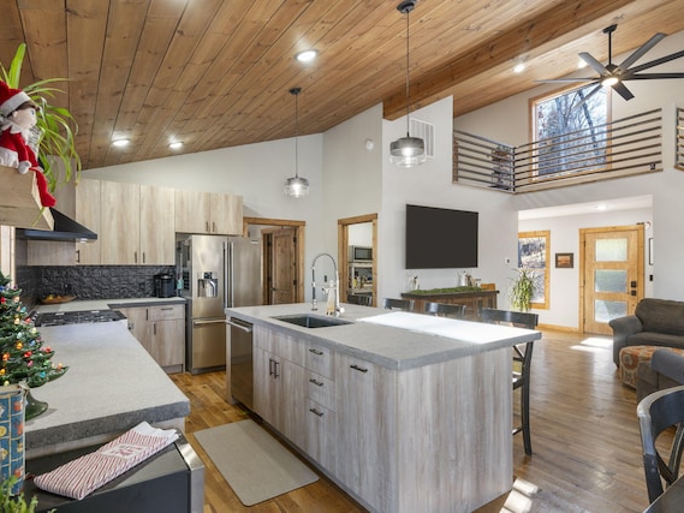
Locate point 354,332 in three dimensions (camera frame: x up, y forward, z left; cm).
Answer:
(-49, 260, -8)

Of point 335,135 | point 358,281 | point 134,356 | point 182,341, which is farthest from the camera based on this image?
point 358,281

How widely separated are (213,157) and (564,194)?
5764 mm

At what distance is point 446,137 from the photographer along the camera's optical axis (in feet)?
21.5

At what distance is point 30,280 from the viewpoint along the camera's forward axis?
4020mm

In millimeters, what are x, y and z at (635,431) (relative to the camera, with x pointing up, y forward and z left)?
(-1458, 3304, -2438)

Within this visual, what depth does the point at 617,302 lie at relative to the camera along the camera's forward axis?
7.65 m

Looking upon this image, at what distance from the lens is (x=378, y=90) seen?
16.5 ft

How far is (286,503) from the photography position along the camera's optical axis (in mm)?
2354

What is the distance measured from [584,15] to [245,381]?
4.55 metres

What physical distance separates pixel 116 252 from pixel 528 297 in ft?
22.7

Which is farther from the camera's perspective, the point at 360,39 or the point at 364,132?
the point at 364,132

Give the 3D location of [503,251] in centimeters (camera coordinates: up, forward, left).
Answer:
(9, 755, -305)

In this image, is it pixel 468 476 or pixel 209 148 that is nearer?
pixel 468 476

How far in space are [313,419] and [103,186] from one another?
12.6ft

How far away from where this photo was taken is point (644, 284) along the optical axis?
722cm

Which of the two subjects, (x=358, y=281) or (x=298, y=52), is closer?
(x=298, y=52)

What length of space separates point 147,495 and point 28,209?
92 centimetres

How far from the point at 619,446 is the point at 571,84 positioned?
22.4 ft

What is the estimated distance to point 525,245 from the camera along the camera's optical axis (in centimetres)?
932

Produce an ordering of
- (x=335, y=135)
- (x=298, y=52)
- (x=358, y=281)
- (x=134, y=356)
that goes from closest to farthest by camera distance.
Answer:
(x=134, y=356) < (x=298, y=52) < (x=335, y=135) < (x=358, y=281)

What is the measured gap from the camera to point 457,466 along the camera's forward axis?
7.04 feet

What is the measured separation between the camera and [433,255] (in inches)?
245
